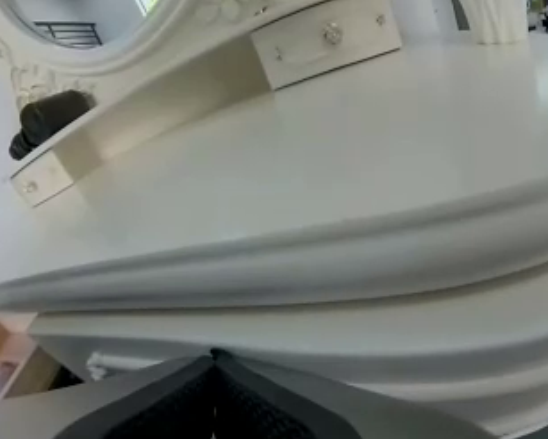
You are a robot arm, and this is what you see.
**How far away from the viewer does the tabletop @ <395, 213> sit?
(A) 7 centimetres
(B) 12 centimetres**
A

**Is the distance from the camera to the spot at <106, 261> greater than the distance to the spot at <24, 181>?
(A) No
(B) Yes**
A

**Find the distance between the spot at <61, 368> and the camera.
(A) 24 centimetres
(B) 17 centimetres**
B

**Depth check: which is nearer the camera, the spot at <295, 27> or the spot at <306, 370>?
(A) the spot at <306, 370>
(B) the spot at <295, 27>**
A

